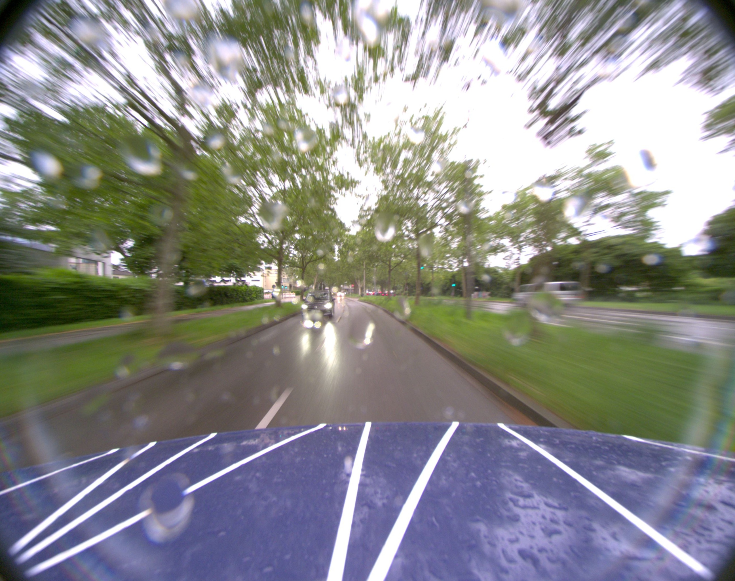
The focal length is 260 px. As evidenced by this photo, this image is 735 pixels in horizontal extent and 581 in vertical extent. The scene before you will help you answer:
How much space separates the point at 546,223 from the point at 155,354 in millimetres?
10407

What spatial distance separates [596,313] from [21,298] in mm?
28431

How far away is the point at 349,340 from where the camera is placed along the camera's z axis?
27.7ft

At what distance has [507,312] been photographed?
33.0ft

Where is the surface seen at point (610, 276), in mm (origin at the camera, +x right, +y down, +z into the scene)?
(22938, -1634, 24510)

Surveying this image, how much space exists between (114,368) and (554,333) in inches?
402

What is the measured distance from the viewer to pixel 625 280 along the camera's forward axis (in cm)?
2398

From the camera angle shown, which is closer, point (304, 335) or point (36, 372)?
point (36, 372)

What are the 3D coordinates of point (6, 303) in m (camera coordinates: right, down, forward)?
(-15.57, 0.44, 11.11)

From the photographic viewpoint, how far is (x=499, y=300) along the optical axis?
29.6 meters

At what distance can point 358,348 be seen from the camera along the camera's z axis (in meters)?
7.34

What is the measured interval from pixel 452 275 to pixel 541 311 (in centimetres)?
5135

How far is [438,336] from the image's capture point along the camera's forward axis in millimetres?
7298

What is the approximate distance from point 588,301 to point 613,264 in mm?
11515

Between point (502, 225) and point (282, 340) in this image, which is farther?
point (502, 225)

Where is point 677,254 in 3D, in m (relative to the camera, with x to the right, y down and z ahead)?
(28.30, -3.57, 23.67)

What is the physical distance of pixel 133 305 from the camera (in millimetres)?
17382

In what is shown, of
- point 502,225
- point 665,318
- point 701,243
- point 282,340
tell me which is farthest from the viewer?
point 502,225

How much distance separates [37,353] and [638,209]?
87.6ft

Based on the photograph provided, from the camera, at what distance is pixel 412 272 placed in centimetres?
6699

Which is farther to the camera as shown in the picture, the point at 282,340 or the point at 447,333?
the point at 282,340

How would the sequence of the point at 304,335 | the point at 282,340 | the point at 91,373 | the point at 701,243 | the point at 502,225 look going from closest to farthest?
the point at 91,373, the point at 282,340, the point at 304,335, the point at 701,243, the point at 502,225

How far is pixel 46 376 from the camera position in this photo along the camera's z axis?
494cm
